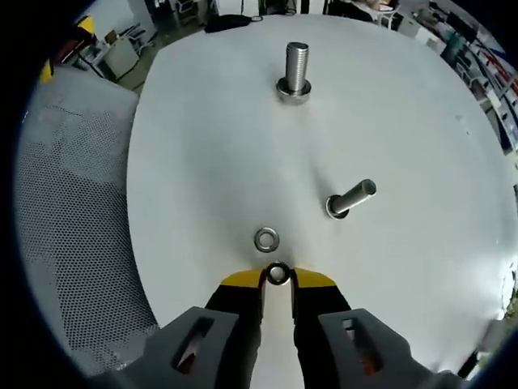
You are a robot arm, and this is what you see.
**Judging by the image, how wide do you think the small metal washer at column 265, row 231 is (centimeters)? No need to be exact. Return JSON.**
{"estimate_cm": 2}

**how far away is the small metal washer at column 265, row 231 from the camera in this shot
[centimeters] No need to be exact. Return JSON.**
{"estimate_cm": 13}

